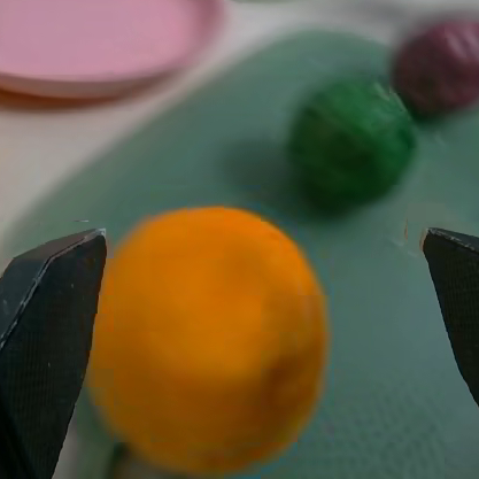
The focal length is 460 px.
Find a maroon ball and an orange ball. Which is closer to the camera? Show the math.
Maroon ball: pixel (447, 66), depth ≈ 23.9 cm
Orange ball: pixel (207, 364), depth ≈ 10.4 cm
Compare the depths: 10.4 < 23.9
Answer: orange ball
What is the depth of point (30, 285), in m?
0.07
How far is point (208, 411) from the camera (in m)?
0.10
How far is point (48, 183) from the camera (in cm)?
20.6
